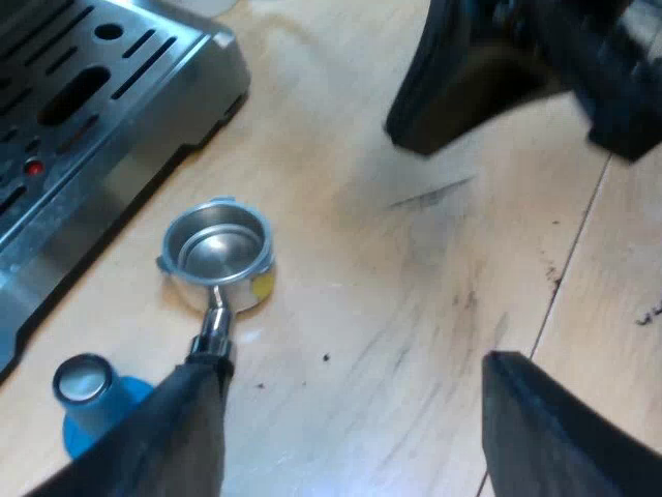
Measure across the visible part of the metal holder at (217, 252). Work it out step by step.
Actual span ≈ 6.1 cm
Edges: (162, 250), (260, 302)
Span in pixels = √((260 − 162)² + (302 − 250)²) = 111 px
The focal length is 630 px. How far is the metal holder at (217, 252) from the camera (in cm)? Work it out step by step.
Depth = focal length × actual span / span in pixels = 630 × 6.1 / 111 = 34.6 cm
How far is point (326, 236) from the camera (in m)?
0.40
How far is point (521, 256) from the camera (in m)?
0.40
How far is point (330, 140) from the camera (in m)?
0.44
